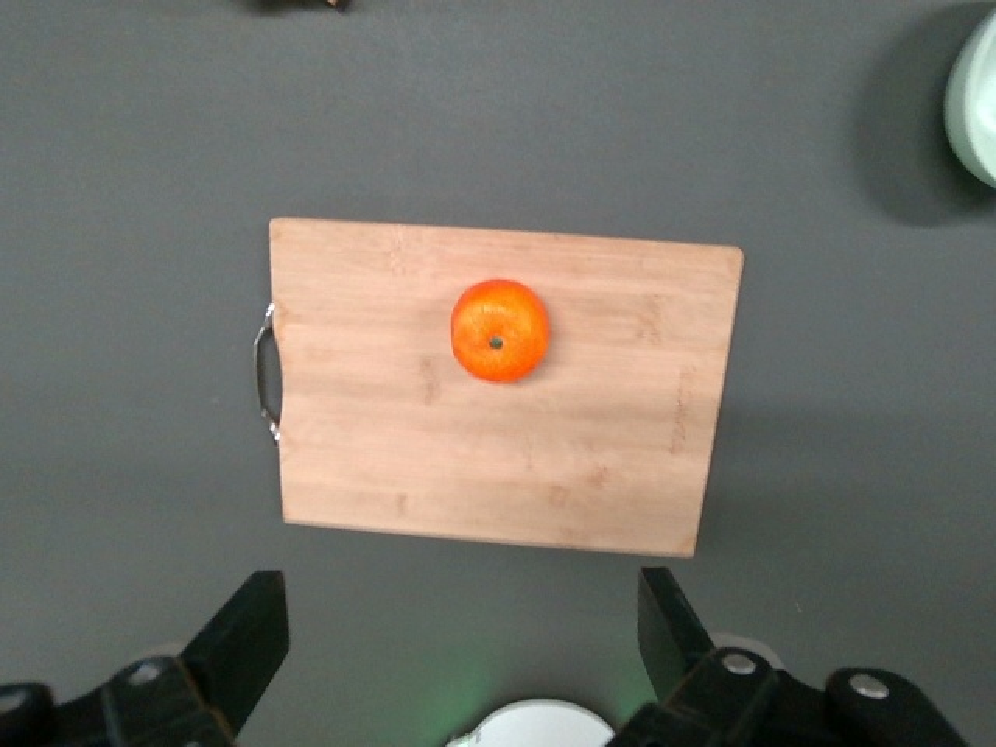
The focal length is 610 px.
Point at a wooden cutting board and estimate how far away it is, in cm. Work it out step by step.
Pixel: (585, 452)
Opposite edges: (281, 368), (717, 403)
Apparent span = sqrt((717 - 281)^2 + (403 - 368)^2) = 437 px
Real span ≈ 32.4 cm
Distance from the camera = focal length * real span / apparent span = 610 * 32.4 / 437 = 45.2 cm
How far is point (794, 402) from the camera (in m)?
0.449
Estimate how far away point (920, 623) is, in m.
0.491
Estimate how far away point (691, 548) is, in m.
0.474
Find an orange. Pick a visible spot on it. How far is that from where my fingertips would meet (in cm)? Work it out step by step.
Where the fingertips would meet: pixel (464, 608), depth ≈ 16.4 cm
Orange: pixel (500, 326), depth ≈ 37.8 cm
Forward = object depth - fingertip depth = 37.8 - 16.4 = 21.4 cm
Right of the fingertips ≈ 0.9 cm
Down from the fingertips ≈ -9.6 cm
Straight-line distance = sqrt(forward^2 + right^2 + down^2) = sqrt(21.4^2 + 0.9^2 + (-9.6)^2) = 23.5 cm
